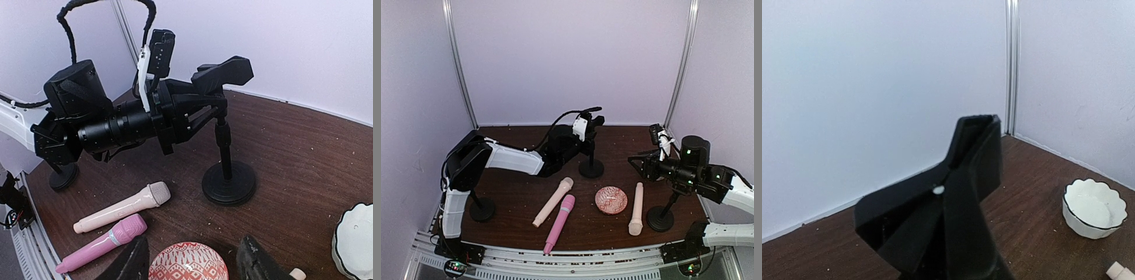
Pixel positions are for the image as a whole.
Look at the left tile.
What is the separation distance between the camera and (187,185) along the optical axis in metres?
0.42

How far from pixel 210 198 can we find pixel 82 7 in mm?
849

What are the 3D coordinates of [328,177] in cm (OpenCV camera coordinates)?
(29.1, 8.1, 33.9)

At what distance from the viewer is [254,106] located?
0.57 meters

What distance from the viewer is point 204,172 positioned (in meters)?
0.43

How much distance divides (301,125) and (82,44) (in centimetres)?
85.0

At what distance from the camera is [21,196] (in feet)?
1.45

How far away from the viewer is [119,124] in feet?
0.77

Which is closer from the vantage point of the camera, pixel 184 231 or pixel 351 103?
pixel 184 231

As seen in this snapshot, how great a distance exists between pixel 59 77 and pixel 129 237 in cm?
28.6

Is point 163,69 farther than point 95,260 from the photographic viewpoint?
No

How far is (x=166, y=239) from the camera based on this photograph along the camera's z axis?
0.33 m

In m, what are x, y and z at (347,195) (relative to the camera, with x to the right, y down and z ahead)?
(0.315, 0.113, 0.295)

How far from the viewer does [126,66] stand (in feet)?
2.93

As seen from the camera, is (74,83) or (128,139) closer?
(74,83)

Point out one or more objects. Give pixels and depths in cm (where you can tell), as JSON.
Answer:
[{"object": "red-patterned dish", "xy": [187, 264], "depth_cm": 27.8}, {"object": "clip", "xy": [224, 70], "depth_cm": 24.3}, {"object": "white scalloped bowl", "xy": [357, 242]}]

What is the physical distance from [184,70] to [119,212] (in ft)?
2.00

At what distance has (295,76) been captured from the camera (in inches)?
20.11
